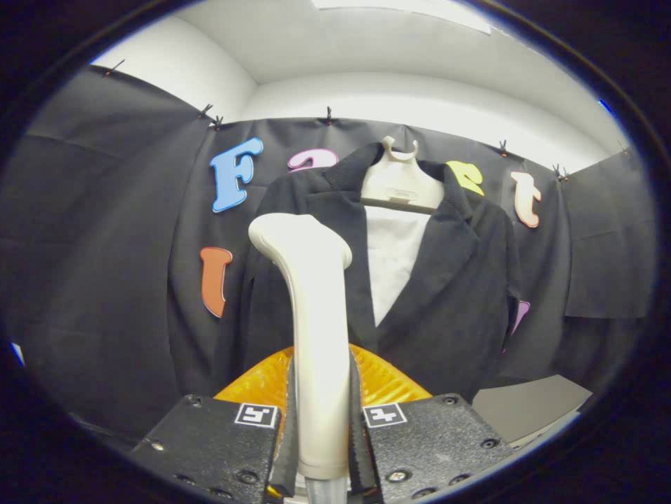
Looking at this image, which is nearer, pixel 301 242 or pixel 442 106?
pixel 301 242

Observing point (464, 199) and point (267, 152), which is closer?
point (464, 199)

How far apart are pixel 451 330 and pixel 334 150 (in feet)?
2.753

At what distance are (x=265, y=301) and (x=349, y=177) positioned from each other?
214mm

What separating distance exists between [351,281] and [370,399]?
0.179m

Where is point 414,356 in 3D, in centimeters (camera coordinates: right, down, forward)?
(9.2, 13.7, 22.1)

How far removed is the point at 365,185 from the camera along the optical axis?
0.297m

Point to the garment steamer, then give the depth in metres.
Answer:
[312,308], 0.116 metres

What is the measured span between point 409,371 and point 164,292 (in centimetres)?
88.4

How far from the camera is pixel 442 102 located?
2.921 feet

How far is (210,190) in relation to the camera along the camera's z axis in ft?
2.625

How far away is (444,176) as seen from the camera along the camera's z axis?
11.38 inches

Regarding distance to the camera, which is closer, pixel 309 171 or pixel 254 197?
pixel 309 171

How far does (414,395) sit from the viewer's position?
0.240ft

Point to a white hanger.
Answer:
(398, 183)

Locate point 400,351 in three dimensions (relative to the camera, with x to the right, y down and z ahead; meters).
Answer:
(0.075, 0.127, 0.223)

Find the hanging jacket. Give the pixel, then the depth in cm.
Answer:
[453, 280], 24.1 cm

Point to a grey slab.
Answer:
(526, 406)

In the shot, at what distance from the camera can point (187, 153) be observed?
29.36 inches

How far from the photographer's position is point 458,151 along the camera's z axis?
0.775 metres

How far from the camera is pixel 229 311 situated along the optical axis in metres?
0.282
